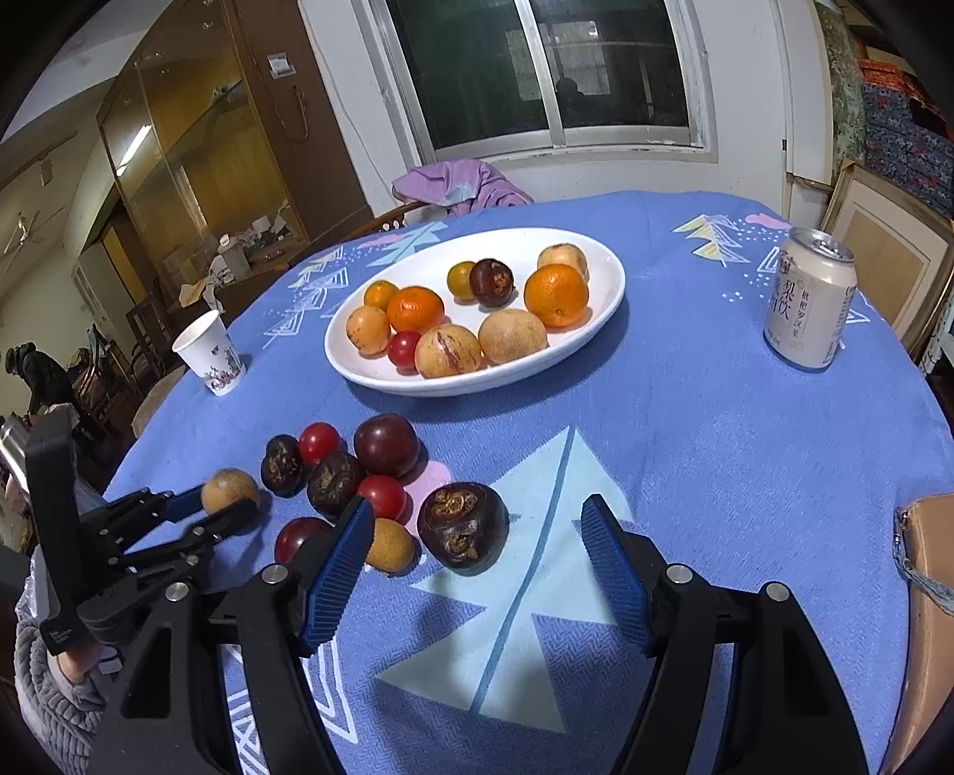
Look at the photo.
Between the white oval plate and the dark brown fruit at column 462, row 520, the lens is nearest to the dark brown fruit.
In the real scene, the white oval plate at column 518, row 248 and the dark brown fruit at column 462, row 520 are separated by 301 millimetres, point to point.
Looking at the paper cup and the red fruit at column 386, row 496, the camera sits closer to the red fruit.
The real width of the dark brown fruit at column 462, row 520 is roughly 44 millimetres.
